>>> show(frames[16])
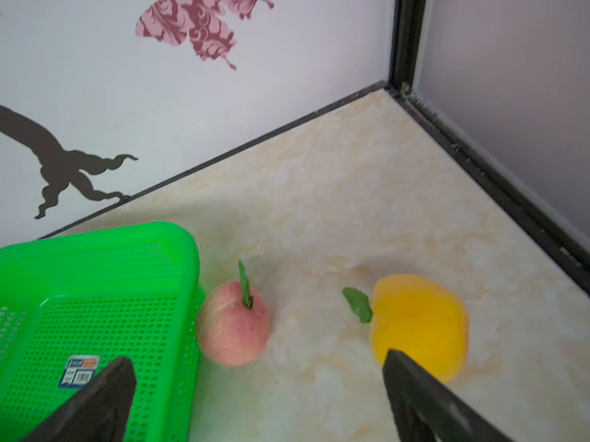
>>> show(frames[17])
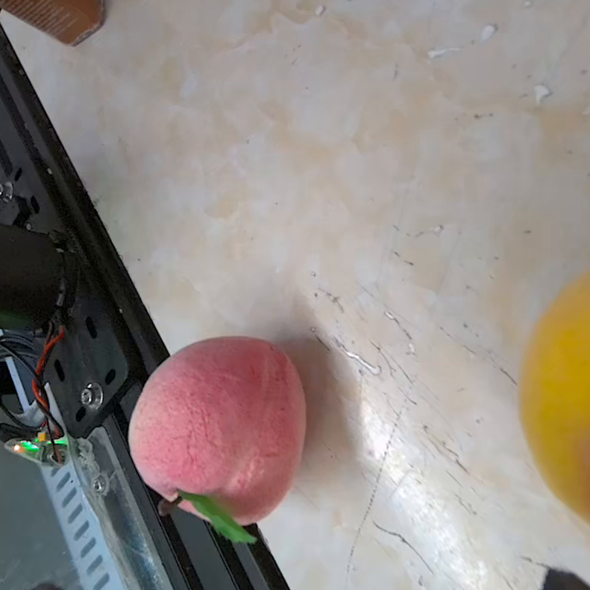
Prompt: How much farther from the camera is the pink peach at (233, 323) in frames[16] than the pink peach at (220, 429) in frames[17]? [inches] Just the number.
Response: 1.8

